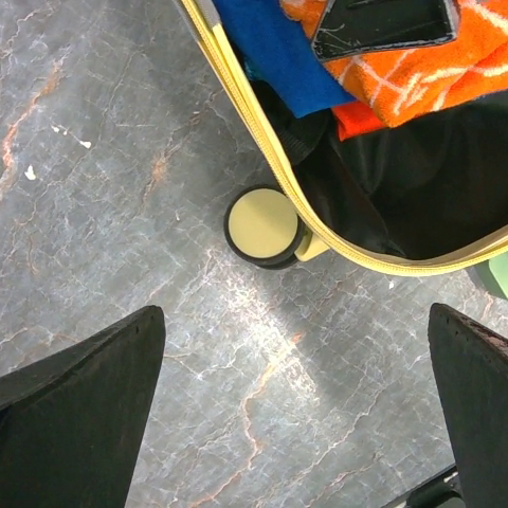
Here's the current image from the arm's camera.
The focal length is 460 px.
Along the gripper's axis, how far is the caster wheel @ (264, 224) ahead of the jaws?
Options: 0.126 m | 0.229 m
0.126 m
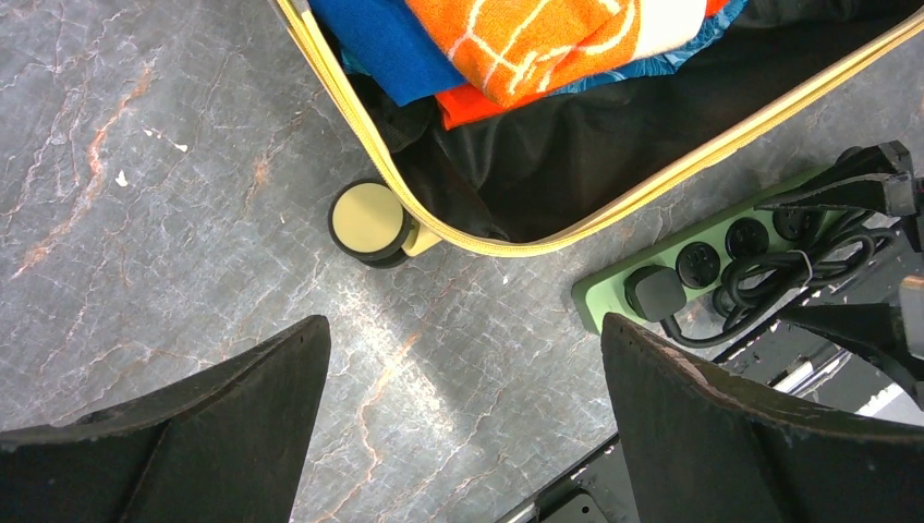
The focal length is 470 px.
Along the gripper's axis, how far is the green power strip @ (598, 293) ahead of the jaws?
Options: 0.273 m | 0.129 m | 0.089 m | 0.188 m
0.129 m
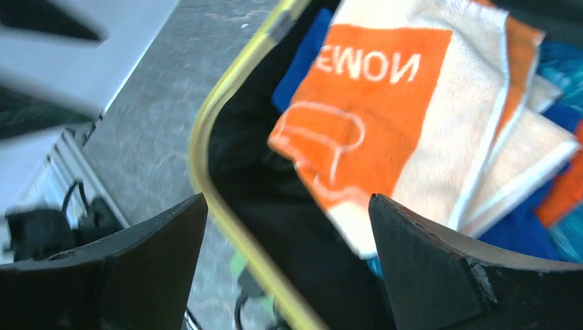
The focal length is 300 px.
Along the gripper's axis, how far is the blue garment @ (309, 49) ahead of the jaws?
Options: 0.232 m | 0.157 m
0.232 m
